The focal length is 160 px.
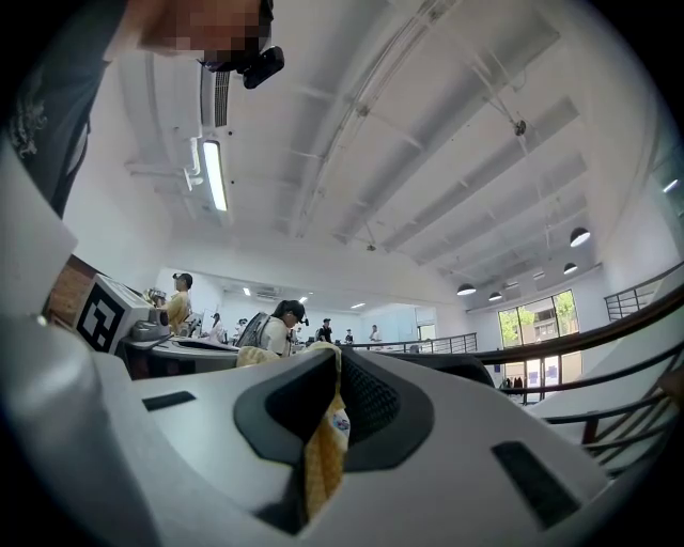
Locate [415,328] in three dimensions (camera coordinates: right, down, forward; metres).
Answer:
(2.823, 2.208, 5.752)

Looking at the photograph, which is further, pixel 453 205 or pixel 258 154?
pixel 453 205

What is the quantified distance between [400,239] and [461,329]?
542.0 centimetres

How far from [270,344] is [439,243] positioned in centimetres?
532.5

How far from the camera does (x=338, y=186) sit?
2.89 meters

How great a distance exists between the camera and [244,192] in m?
2.70

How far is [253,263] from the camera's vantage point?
357.3 centimetres

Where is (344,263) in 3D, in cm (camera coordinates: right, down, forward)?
(6.0, -23.8, 450.8)

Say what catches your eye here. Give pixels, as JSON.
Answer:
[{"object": "tiny label", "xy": [338, 423]}]

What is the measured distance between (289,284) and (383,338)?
4185mm

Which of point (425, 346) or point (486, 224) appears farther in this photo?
point (425, 346)

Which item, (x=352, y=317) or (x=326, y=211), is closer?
(x=326, y=211)

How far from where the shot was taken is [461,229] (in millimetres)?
3945

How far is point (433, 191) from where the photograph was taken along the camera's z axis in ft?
9.86

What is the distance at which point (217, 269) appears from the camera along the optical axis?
318.9cm

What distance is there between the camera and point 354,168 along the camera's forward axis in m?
2.54

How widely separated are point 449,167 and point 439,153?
613 mm

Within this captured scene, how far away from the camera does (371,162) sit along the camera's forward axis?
2.44 meters
